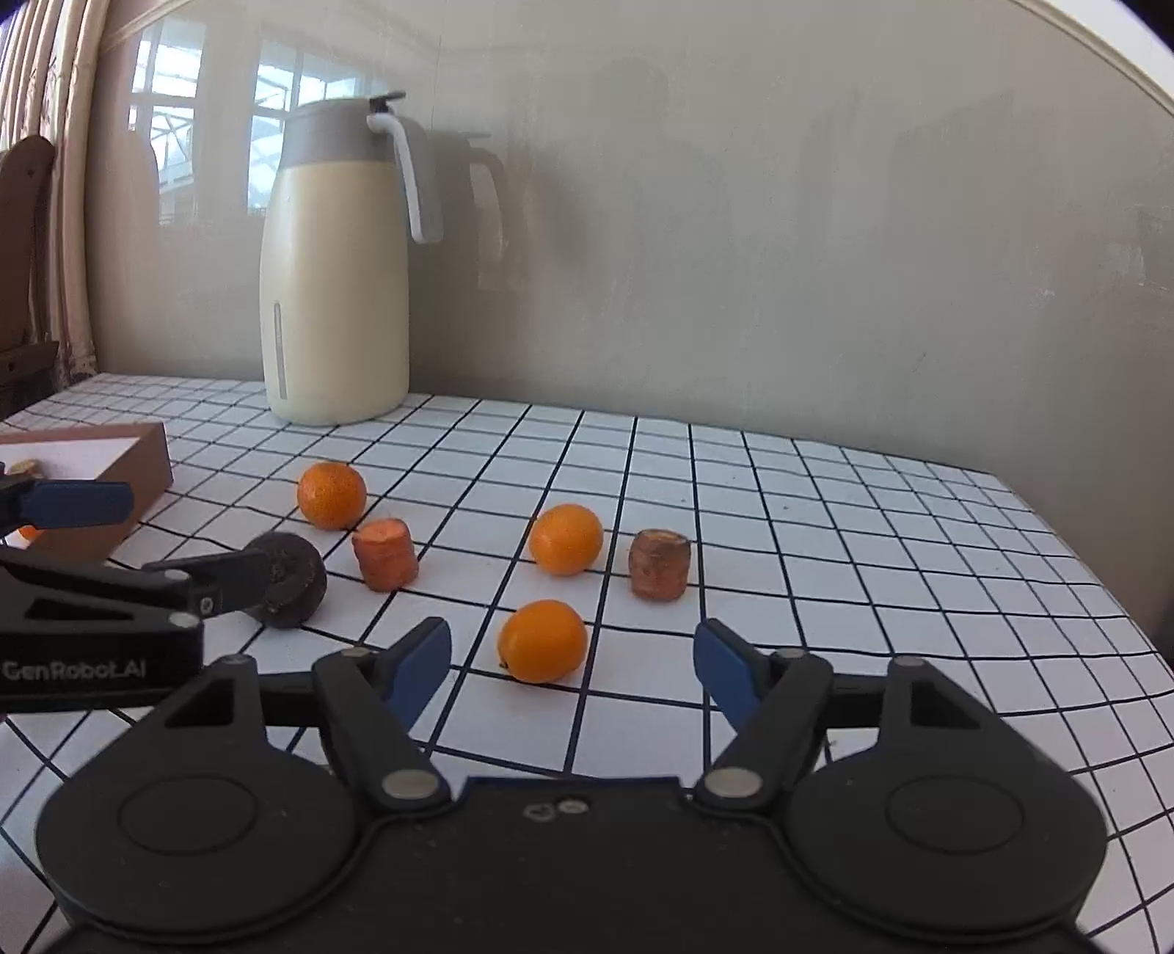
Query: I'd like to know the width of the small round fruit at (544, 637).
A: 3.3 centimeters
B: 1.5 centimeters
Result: A: 3.3 centimeters
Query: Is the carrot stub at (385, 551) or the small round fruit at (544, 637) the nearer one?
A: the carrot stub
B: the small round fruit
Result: B: the small round fruit
